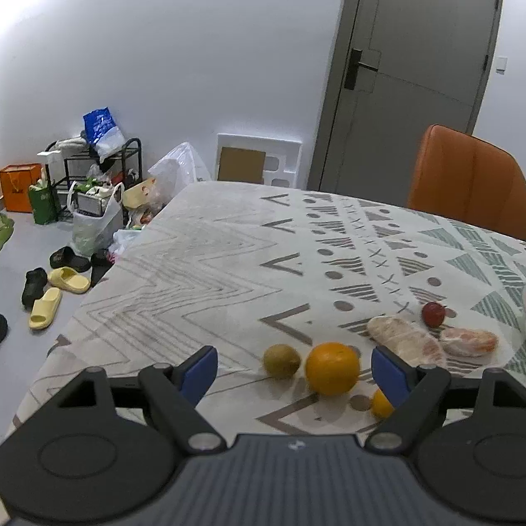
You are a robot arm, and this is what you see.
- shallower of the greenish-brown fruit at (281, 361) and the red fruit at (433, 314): The greenish-brown fruit
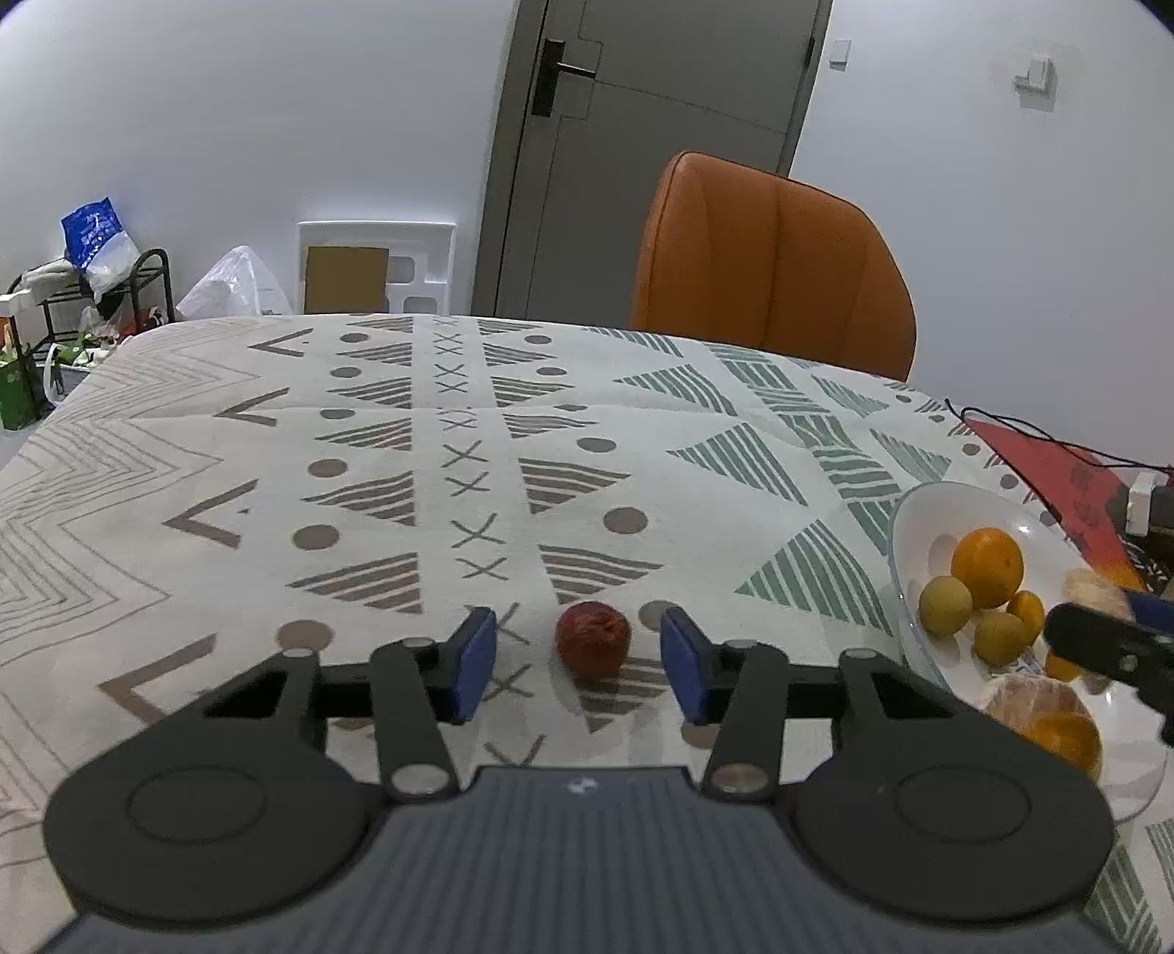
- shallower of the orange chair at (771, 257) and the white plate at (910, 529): The white plate
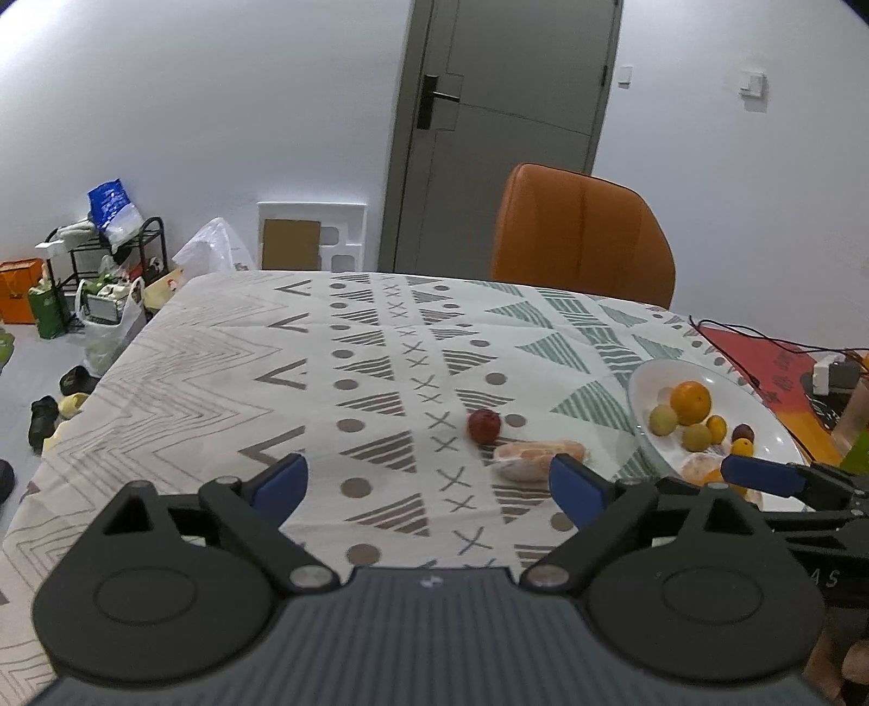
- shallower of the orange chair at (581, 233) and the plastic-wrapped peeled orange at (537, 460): The plastic-wrapped peeled orange
